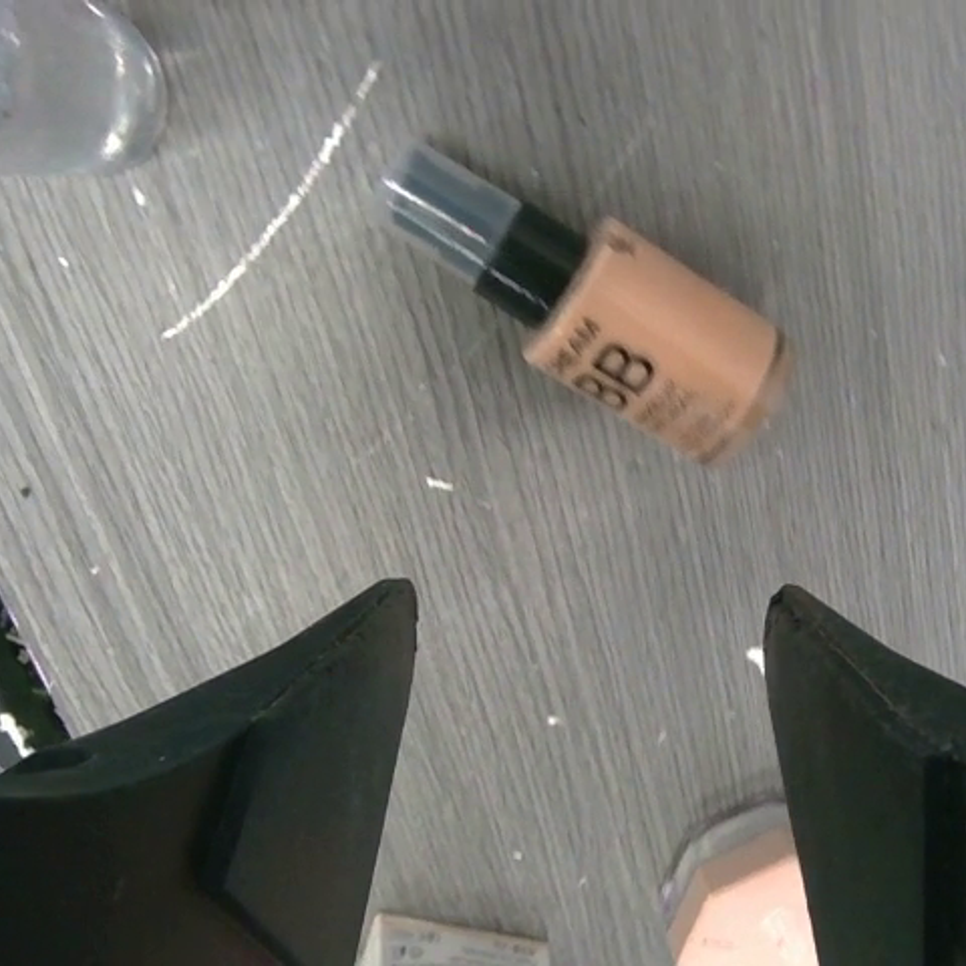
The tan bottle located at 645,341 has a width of 3cm.
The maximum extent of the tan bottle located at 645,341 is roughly 10cm.
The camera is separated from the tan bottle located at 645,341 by 18cm.
